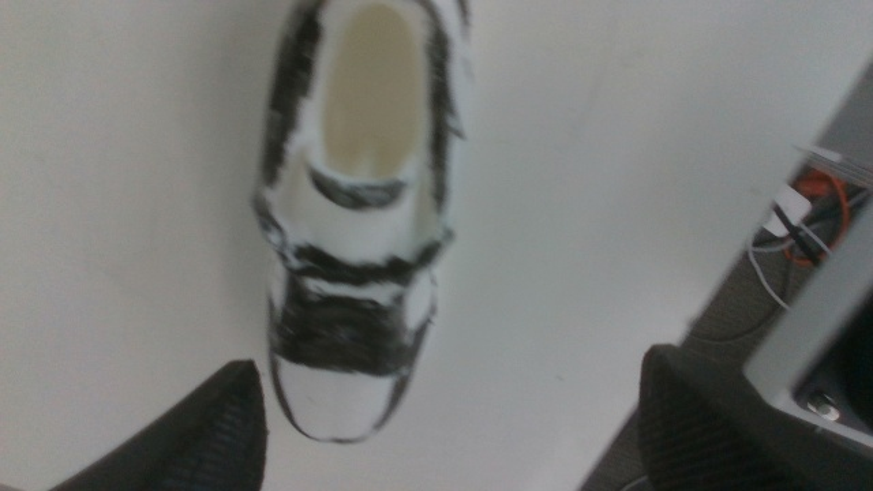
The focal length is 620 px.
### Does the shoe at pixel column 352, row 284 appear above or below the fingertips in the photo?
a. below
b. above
b.

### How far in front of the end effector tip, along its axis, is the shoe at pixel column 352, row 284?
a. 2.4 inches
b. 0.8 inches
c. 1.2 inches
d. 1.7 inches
d.

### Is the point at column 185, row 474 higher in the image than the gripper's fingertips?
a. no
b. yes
a.

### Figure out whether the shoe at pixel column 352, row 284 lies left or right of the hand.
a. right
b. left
b.

